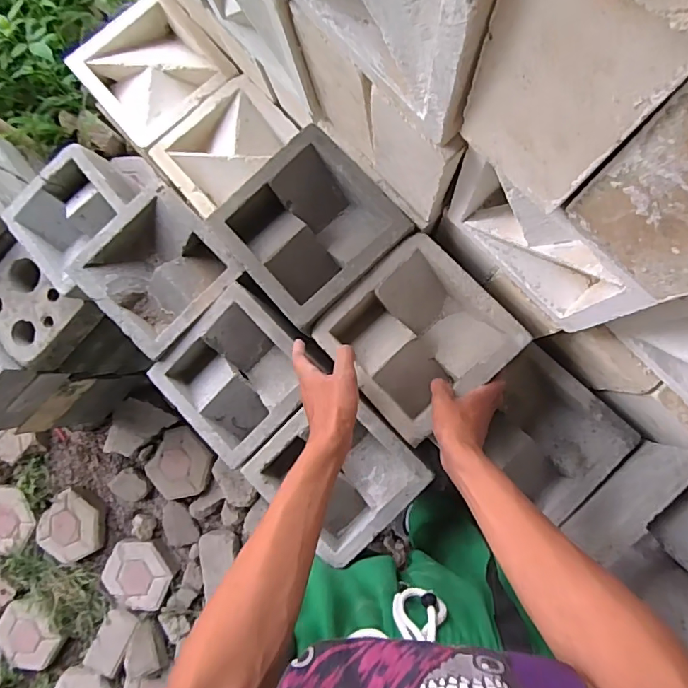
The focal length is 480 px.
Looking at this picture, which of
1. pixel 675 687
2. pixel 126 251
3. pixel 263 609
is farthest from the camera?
pixel 126 251

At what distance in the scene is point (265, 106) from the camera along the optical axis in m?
0.757

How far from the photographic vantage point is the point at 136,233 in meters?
0.748

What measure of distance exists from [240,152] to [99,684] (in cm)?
155.1

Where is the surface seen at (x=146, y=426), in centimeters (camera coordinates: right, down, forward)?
(-57.5, 23.7, 139.9)

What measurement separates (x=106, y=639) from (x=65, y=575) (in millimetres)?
222

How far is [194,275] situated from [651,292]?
60.1cm

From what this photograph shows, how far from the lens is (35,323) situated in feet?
3.151

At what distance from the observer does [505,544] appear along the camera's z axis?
0.446 m

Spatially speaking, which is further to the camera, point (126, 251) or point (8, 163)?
point (8, 163)

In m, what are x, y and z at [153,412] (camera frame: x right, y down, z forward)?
(-0.546, 0.195, 1.383)

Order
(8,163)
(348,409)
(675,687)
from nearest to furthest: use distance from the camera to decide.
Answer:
(675,687), (348,409), (8,163)

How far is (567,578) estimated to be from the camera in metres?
0.394

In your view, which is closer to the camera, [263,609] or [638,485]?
[263,609]

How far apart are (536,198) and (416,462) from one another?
1.370ft

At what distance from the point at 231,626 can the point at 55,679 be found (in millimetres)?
1492

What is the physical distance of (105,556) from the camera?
143.3cm

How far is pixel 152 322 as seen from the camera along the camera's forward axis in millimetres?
768

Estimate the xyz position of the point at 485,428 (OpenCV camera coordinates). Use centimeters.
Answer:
(16.5, 9.8, 56.2)

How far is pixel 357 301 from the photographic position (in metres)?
0.620

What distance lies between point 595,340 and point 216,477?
110.2 cm

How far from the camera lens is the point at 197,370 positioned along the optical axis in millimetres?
757
